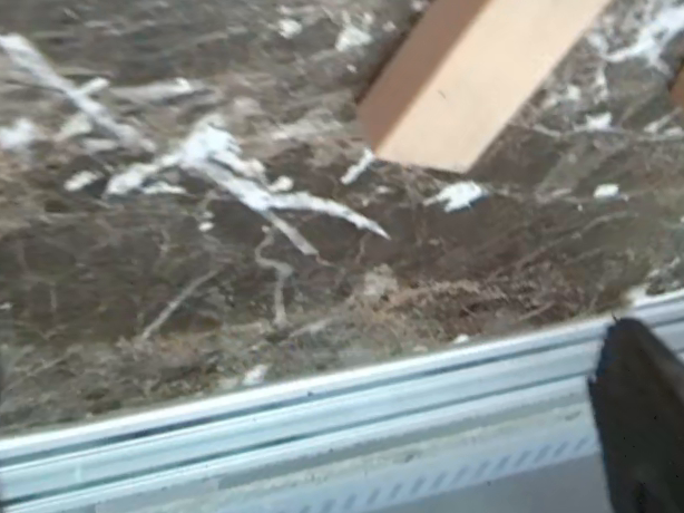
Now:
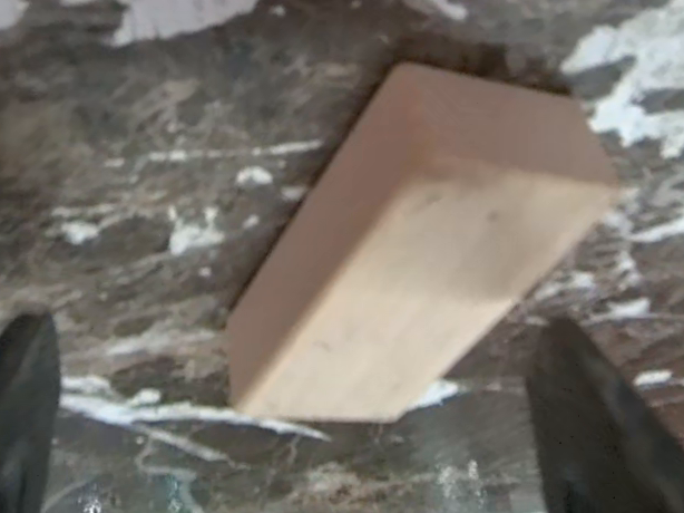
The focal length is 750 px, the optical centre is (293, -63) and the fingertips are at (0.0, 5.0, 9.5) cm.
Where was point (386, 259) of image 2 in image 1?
[492, 22]
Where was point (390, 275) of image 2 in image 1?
[490, 36]
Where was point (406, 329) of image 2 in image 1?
[487, 87]
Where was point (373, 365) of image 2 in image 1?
[462, 117]
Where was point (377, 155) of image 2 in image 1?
out of view
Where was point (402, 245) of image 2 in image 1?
[503, 11]
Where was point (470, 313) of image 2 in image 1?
[527, 76]
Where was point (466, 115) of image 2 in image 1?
out of view
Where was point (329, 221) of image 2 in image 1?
[452, 11]
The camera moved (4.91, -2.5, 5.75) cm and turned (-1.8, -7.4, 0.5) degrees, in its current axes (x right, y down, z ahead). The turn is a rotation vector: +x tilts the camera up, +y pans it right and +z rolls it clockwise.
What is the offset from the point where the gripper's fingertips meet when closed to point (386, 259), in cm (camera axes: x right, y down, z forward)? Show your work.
Same point in image 1: (492, 22)
Lens distortion: small
Without the rotation = (492, 22) rotated by (1.8, 7.4, -0.5) degrees = (600, -1)
Parallax in y = -1 - 259 = -260 px
Pixels from centre = -1 - (-63) = 62 px
Depth = (focal length × move down - pixels from centre × move ahead) / parallax = (750 × (-2.5) - 62 × 5.75) / (-260) = (-1875 - 356.5) / (-260) = -2231.5 / (-260) = 8.6 cm
Right of the camera ≈ 1.1 cm
Down from the camera ≈ 3.5 cm
From the fingertips = (right, down, depth) - fingertips = (1.1, 3.5, 8.6) - (0.0, 5.0, 9.5) = (1.1, -1.5, -0.9) cm
Between the fingers? no
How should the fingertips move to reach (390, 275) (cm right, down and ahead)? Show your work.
Same point in image 1: (490, 36)
Lens distortion: small
Without the rotation = (490, 36) rotated by (1.8, 7.4, -0.5) degrees = (598, 14)
Parallax in y = 14 - 275 = -261 px
Pixels from centre = 14 - (-63) = 77 px
Depth = (focal length × move down - pixels from centre × move ahead) / parallax = (750 × (-2.5) - 77 × 5.75) / (-261) = (-1875 - 442.75) / (-261) = -2317.75 / (-261) = 8.9 cm
Right of the camera ≈ 1.2 cm
Down from the camera ≈ 3.7 cm
From the fingertips = (right, down, depth) - fingertips = (1.2, 3.7, 8.9) - (0.0, 5.0, 9.5) = (1.2, -1.3, -0.6) cm
Between the fingers? maybe
